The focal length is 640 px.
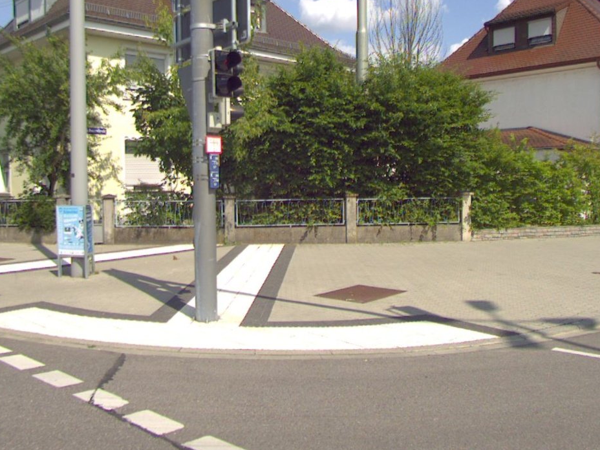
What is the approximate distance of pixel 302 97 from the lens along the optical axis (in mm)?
16123

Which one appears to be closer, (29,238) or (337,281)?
(337,281)

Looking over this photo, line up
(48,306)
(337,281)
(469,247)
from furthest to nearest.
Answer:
(469,247)
(337,281)
(48,306)

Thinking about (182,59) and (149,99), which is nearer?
(182,59)

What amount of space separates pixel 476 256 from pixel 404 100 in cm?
421

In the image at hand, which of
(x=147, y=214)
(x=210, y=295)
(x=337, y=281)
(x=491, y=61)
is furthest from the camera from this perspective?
(x=491, y=61)

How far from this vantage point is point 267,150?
53.0 feet

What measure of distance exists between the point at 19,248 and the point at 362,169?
8.84m

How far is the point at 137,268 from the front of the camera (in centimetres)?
1193

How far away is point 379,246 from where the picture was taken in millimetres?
15515

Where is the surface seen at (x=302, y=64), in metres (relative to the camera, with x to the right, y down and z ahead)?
(0.06, -3.95, 16.27)

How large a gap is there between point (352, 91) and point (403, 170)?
3.18 m

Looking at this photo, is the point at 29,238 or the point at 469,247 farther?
the point at 29,238

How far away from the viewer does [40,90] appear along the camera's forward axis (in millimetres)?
16079

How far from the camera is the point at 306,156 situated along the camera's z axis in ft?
53.0

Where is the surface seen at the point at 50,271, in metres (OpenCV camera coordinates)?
(-4.69, 0.84, 11.75)

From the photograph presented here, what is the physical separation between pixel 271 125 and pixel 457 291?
8104 mm

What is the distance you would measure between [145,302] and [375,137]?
9255 mm

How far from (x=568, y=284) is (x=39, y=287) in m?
8.31

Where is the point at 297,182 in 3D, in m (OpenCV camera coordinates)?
(-0.09, -1.05, 16.44)

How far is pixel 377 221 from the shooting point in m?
17.0

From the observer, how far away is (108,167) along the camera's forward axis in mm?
19502

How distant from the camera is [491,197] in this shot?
17.5m
